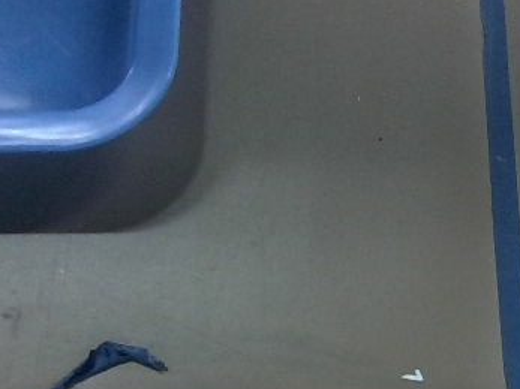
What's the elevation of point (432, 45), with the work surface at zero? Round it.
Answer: Approximately 0.00m
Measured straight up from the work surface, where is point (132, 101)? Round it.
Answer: Approximately 0.03m
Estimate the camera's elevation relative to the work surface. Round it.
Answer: Approximately 0.23m
